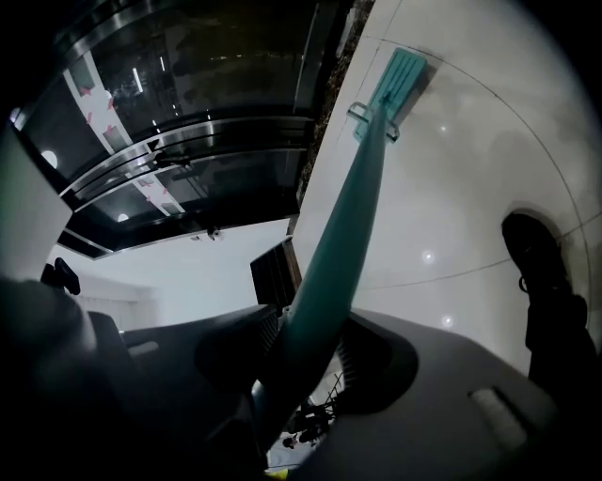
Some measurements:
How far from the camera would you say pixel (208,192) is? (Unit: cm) About 110.3 cm from the camera.
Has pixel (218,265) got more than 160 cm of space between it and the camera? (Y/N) Y.
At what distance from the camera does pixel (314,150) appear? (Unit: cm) Somewhere near 90.3 cm.
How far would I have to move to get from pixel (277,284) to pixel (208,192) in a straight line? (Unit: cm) Roughly 177.2 cm in a straight line.
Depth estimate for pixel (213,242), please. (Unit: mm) The depth is 1633 mm.
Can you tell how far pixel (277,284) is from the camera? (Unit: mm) Somewhere near 2335 mm.
